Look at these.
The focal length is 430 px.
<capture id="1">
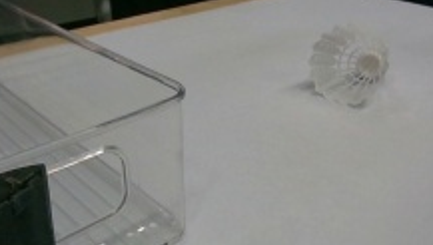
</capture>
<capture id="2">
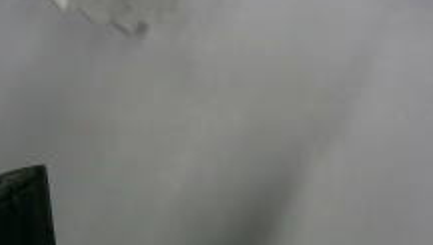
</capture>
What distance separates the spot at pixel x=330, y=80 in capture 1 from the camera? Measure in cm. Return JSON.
{"result_cm": 35.8}
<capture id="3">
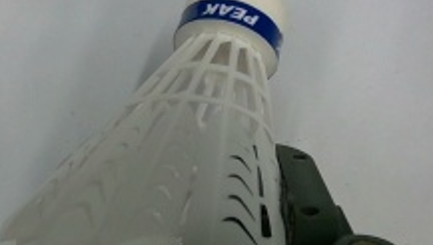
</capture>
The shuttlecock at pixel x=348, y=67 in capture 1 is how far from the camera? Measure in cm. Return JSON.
{"result_cm": 35.4}
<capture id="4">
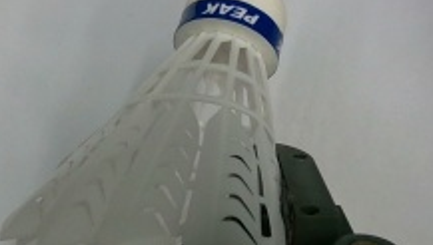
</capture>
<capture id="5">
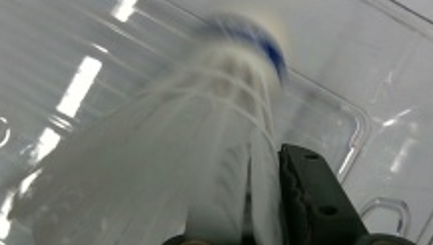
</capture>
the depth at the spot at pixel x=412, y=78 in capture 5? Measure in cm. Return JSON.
{"result_cm": 16.9}
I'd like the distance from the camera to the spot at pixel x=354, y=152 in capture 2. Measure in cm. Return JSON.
{"result_cm": 16.2}
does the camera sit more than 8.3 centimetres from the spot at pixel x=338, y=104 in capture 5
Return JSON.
{"result": true}
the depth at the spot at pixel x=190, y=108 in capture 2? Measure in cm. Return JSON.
{"result_cm": 15.8}
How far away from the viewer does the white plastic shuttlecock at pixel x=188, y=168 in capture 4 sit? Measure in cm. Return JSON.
{"result_cm": 8.5}
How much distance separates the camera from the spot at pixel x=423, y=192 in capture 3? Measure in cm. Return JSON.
{"result_cm": 13.8}
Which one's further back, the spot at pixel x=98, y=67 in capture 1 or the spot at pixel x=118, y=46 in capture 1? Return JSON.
{"result": "spot at pixel x=118, y=46 in capture 1"}
